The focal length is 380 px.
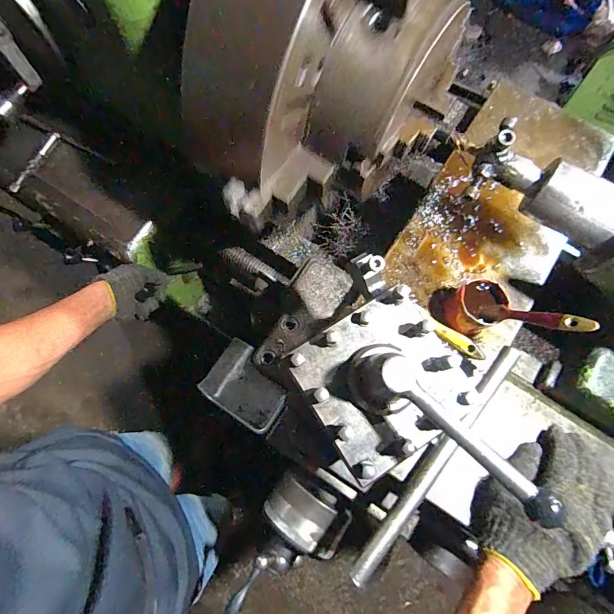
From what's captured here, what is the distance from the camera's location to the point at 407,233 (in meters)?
0.57

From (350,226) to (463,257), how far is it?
0.24 meters

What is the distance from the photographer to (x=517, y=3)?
4.355 ft

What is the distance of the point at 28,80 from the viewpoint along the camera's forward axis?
1.808 feet

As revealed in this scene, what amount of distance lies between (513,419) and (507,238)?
0.26 m

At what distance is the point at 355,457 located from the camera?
34.3cm

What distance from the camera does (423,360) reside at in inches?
14.34

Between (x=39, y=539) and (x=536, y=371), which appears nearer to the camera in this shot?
(x=39, y=539)

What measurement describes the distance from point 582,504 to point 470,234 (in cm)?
36.2

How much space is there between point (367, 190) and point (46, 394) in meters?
1.22

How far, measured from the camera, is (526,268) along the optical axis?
55.9 centimetres

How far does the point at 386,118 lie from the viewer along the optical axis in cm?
39.3

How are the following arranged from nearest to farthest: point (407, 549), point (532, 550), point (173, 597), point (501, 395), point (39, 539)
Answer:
point (39, 539)
point (532, 550)
point (173, 597)
point (501, 395)
point (407, 549)

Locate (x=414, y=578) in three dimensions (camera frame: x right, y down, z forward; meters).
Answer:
(0.350, 0.882, 1.248)

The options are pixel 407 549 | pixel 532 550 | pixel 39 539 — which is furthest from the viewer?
pixel 407 549

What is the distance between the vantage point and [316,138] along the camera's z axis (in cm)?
42.5

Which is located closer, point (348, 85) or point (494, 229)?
point (348, 85)

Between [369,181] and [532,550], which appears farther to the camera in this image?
[369,181]

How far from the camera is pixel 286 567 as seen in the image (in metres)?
0.51

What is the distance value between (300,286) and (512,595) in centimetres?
43.4

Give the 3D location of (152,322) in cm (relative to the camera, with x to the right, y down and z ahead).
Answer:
(-56.2, 5.8, 140.0)

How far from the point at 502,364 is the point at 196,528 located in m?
0.54

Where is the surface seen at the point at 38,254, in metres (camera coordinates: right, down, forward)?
(-1.031, -0.200, 1.478)
